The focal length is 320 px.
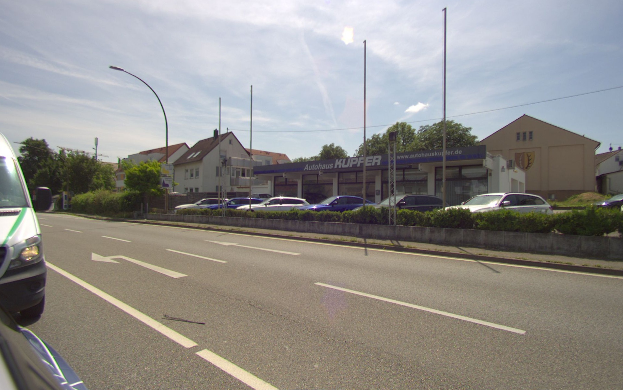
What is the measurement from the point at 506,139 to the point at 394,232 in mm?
46524

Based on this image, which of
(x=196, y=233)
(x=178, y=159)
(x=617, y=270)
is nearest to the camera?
(x=617, y=270)

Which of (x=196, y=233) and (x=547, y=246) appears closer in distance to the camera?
(x=547, y=246)

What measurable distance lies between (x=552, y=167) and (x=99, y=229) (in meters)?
52.8

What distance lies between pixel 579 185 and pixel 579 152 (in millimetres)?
4140

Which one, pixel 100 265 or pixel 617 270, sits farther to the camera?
pixel 100 265

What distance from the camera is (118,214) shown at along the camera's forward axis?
90.4 feet

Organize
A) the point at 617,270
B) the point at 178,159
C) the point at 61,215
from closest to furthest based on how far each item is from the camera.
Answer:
the point at 617,270 < the point at 61,215 < the point at 178,159

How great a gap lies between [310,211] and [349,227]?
90.0 inches

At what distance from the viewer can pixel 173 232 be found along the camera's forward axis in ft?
50.7

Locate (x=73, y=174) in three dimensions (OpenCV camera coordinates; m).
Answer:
(-36.43, -2.90, 50.55)

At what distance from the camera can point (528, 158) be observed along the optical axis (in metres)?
46.1

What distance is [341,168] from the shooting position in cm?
2400

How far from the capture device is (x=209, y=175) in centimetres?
4778

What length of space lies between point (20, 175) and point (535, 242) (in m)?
10.2

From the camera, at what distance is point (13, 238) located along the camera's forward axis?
3522mm

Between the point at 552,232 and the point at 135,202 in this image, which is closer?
the point at 552,232

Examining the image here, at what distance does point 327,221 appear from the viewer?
42.0ft

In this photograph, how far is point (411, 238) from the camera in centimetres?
1010

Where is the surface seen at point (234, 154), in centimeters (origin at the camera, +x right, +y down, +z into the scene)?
(-1129, -596, 5080)

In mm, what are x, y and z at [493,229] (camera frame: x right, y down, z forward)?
(4956, 916, 8590)

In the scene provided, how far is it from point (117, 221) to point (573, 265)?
1015 inches

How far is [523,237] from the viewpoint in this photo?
26.3ft
